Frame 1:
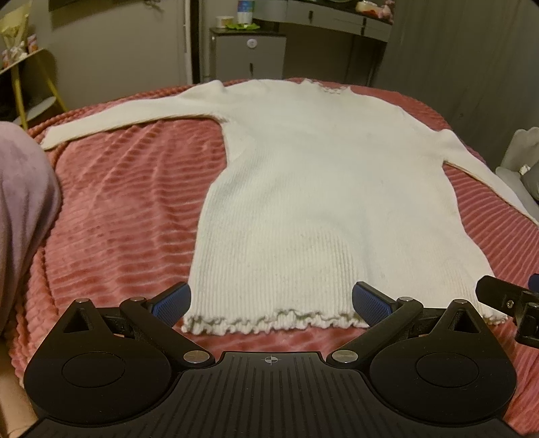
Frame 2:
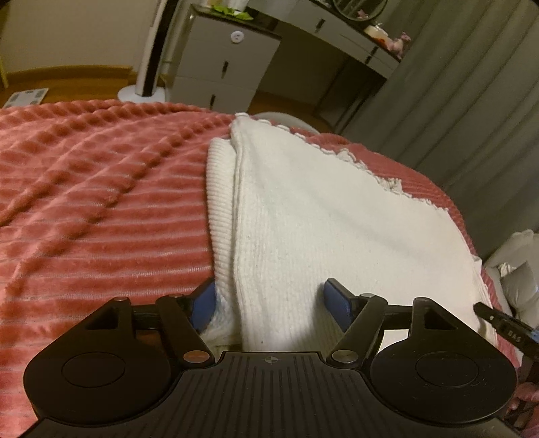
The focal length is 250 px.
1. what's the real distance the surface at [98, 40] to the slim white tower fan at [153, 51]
46.9 cm
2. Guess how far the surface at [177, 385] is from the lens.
4.8 cm
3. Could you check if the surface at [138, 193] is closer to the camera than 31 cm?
yes
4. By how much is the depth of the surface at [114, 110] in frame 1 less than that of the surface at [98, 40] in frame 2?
47.8 cm
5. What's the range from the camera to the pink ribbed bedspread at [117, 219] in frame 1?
25.4 cm
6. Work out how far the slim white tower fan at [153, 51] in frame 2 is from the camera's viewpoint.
88.7 cm
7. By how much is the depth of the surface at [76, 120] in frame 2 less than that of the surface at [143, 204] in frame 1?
10.4 cm
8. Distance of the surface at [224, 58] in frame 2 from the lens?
91.6 cm
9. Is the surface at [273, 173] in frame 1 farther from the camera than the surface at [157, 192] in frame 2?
yes
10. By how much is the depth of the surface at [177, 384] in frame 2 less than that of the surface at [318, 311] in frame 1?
16.5 cm
